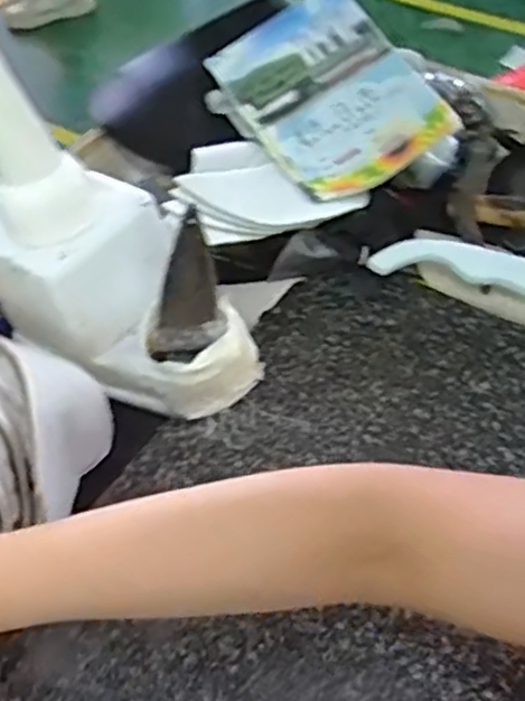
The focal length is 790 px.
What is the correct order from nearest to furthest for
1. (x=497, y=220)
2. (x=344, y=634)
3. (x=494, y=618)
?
(x=494, y=618), (x=344, y=634), (x=497, y=220)

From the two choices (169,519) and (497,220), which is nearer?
(169,519)

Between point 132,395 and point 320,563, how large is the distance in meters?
0.258

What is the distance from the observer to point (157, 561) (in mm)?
363

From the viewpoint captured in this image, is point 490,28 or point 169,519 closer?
point 169,519

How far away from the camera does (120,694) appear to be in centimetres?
46.2

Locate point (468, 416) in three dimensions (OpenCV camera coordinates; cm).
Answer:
(14.5, 4.6, 54.7)

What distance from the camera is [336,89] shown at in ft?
2.269

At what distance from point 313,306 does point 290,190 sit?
0.096 meters

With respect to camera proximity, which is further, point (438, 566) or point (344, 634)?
point (344, 634)

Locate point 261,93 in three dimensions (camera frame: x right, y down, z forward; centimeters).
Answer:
(-0.1, -23.0, 71.2)

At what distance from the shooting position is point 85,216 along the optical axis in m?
0.552

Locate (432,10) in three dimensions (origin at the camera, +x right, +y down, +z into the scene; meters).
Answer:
(0.449, -0.893, 2.078)

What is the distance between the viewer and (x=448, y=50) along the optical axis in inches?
79.28

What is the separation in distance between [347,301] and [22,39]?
6.709ft

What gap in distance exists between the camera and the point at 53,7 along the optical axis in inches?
91.98

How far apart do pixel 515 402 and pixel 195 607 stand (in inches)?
11.27

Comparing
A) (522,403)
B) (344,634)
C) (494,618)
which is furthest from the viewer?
(522,403)

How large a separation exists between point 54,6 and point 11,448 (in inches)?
85.81

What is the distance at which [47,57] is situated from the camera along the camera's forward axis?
2.359 m

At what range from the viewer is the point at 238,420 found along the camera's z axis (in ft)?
1.872

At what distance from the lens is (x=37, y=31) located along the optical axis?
2.325 meters

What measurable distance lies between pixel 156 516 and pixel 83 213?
26.7cm
